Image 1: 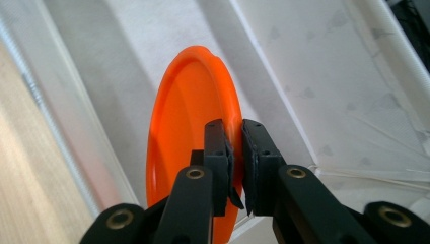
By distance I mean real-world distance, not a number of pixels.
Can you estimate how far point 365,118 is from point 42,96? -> 30.7 cm
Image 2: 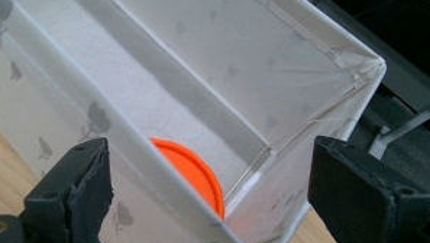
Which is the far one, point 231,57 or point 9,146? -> point 231,57
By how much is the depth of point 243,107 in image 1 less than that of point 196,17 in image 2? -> 10.5 cm
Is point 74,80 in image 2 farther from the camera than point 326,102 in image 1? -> no
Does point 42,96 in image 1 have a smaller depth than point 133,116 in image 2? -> yes
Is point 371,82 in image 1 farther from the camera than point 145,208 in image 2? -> yes
